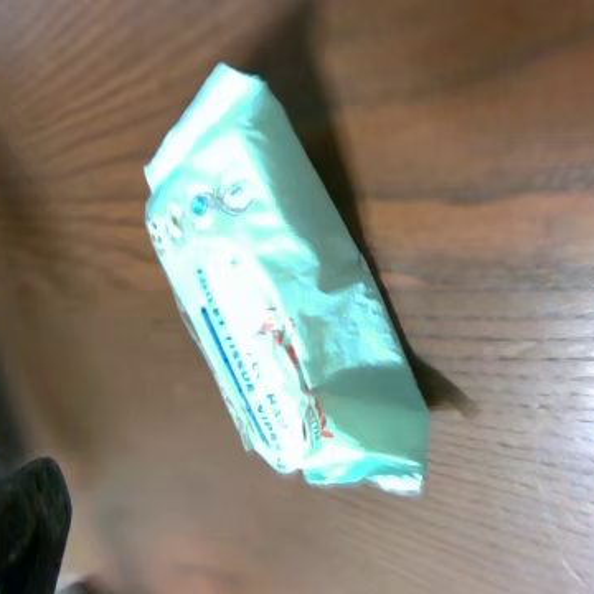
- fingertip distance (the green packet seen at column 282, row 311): 5.7 centimeters
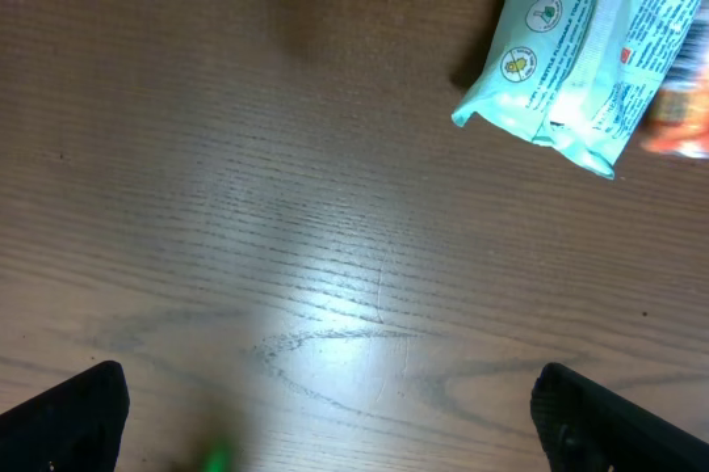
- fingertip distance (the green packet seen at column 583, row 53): 15.9 centimeters
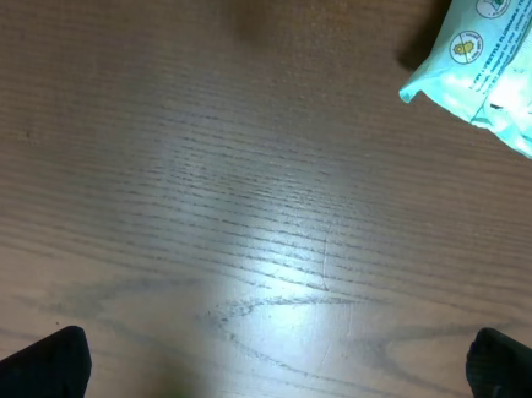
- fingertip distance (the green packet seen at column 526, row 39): 16.1 centimeters
